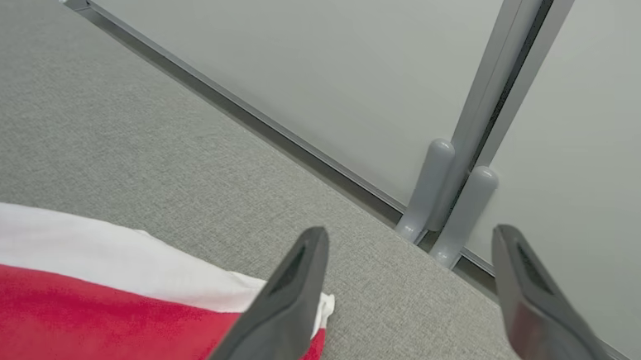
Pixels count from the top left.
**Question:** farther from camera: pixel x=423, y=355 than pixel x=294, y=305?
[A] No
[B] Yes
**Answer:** B

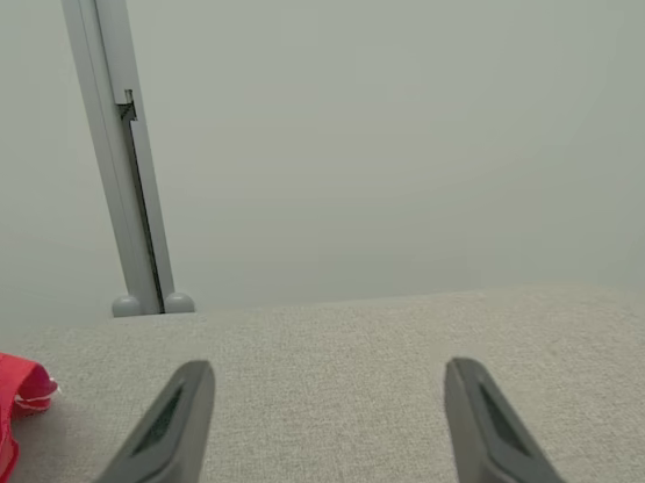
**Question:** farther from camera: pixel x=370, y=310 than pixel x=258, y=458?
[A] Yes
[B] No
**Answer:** A

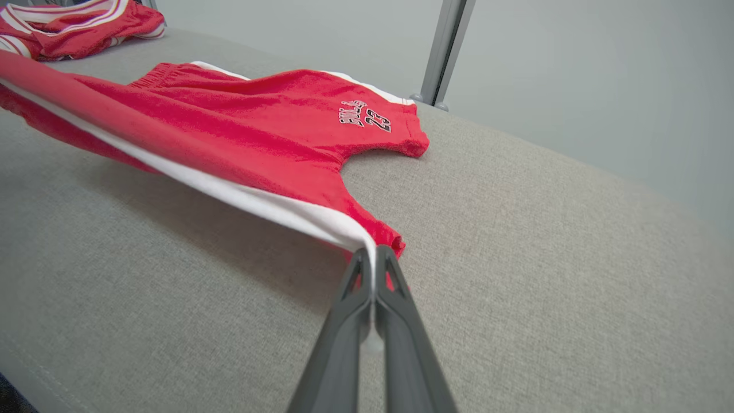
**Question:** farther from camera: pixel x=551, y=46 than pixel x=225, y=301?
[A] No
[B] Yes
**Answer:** B

